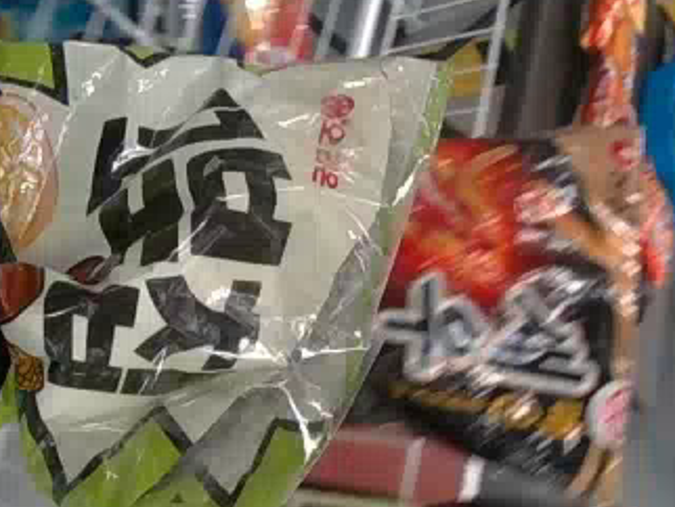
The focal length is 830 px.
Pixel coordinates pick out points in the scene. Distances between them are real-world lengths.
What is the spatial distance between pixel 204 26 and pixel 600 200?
0.235m

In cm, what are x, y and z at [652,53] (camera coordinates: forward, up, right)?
(162.1, 38.0, 59.8)

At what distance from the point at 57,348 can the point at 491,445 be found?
8.50 inches

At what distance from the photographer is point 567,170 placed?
0.368 meters

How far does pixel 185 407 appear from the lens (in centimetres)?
16.8

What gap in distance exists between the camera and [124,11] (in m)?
0.462

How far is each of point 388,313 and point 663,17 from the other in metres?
1.578

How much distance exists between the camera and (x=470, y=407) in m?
0.331

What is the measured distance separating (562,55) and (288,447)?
1.211 meters

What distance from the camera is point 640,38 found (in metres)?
1.477

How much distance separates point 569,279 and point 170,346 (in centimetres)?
22.0

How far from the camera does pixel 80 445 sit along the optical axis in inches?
6.35

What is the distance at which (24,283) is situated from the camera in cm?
15.8

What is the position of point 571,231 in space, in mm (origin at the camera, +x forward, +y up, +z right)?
(354, 9, 98)

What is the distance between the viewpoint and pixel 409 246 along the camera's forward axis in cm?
35.6

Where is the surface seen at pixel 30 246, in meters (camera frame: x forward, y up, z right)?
(0.175, 0.002, -0.066)

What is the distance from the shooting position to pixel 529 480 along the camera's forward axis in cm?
33.0
